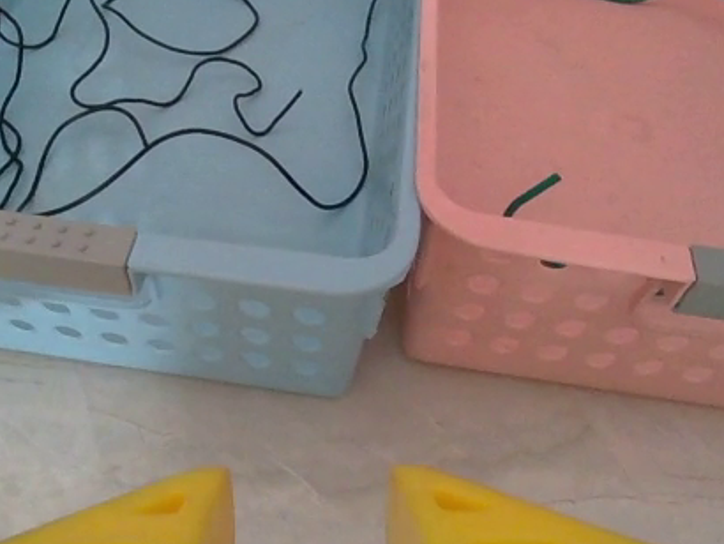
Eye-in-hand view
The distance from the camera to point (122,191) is 26.7 cm.
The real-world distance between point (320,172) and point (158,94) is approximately 8.6 cm.
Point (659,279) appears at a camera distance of 16.8 cm.
